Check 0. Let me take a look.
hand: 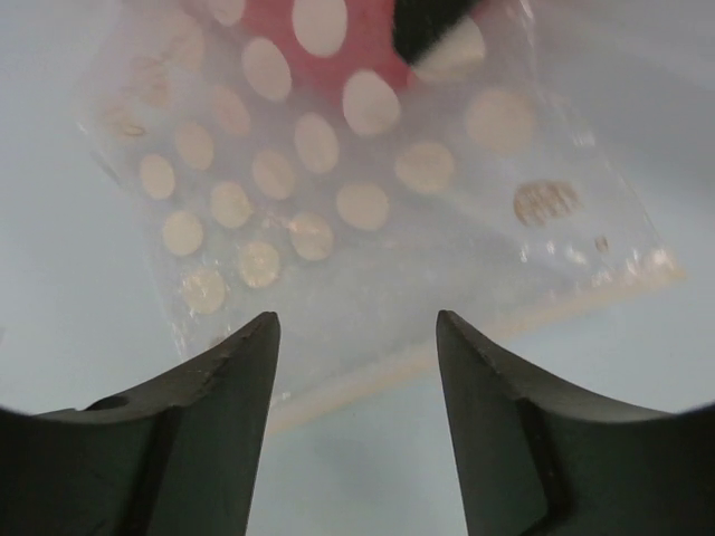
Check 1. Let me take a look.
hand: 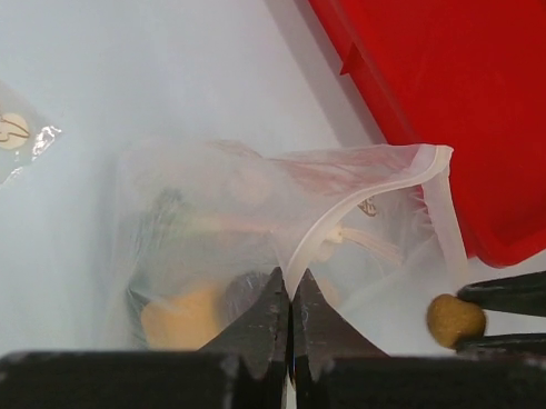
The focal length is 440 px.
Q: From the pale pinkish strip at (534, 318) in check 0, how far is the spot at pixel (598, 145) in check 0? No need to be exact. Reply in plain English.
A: Taking depth into account, the pale pinkish strip at (534, 318) in check 0 and the spot at pixel (598, 145) in check 0 are 11 centimetres apart.
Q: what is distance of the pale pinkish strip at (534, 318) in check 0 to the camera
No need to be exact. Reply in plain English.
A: Measured from the camera, the pale pinkish strip at (534, 318) in check 0 is 24 centimetres away.
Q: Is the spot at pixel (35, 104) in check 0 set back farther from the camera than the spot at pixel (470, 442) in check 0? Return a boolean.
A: true
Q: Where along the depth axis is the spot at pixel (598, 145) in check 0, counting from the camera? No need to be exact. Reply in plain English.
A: Relative to the camera, the spot at pixel (598, 145) in check 0 sits at a depth of 26 centimetres.
